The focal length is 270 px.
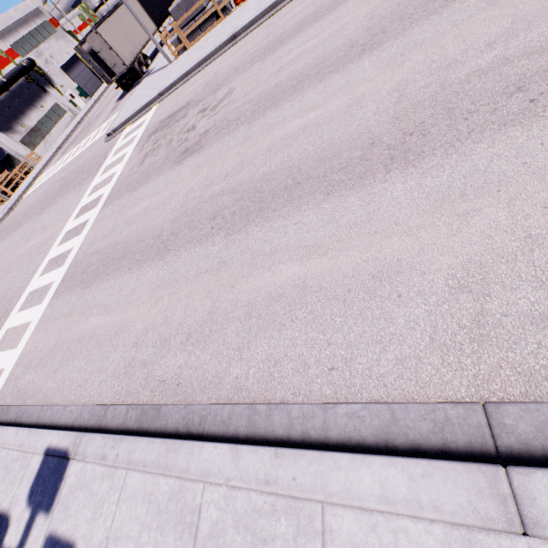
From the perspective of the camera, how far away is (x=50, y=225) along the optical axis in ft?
44.0

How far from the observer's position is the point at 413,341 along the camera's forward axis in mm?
2631

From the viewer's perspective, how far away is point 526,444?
6.19 feet

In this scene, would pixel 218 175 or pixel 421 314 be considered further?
pixel 218 175

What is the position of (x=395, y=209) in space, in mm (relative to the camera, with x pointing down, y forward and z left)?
(-821, 3480, -1539)

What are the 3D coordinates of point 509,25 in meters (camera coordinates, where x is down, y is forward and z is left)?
(-3.67, 4.04, -3.46)

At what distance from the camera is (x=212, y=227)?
5.54 m

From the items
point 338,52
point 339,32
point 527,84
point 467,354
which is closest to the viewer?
point 467,354

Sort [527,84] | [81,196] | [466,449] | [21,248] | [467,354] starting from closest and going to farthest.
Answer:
[466,449] < [467,354] < [527,84] < [81,196] < [21,248]

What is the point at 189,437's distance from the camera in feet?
10.8

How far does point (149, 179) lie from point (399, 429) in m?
9.65

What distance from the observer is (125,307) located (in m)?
5.77

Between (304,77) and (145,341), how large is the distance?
7.04 metres

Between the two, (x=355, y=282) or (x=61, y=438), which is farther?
(x=61, y=438)

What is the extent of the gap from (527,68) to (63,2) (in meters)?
117

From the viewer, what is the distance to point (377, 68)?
530 centimetres

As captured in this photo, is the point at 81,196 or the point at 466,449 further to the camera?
the point at 81,196

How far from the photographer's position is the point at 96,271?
7582 mm

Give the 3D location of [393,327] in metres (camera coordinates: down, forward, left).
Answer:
(0.54, 2.79, -1.21)

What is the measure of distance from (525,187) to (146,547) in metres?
5.24

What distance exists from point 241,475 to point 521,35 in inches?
257

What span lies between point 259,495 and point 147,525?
140 centimetres

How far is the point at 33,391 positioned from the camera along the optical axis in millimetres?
6031
